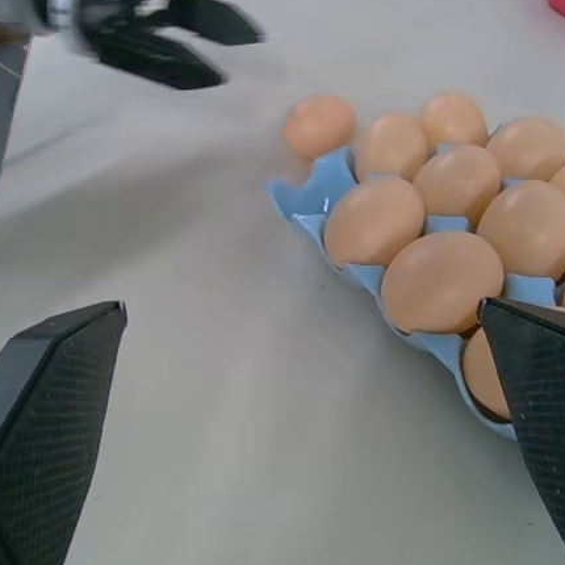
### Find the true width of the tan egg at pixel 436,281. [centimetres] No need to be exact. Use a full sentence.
Width-wise, the tan egg at pixel 436,281 comes in at 4 centimetres.

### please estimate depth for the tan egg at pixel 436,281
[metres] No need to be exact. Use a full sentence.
The camera sees the tan egg at pixel 436,281 at a depth of 0.19 metres.

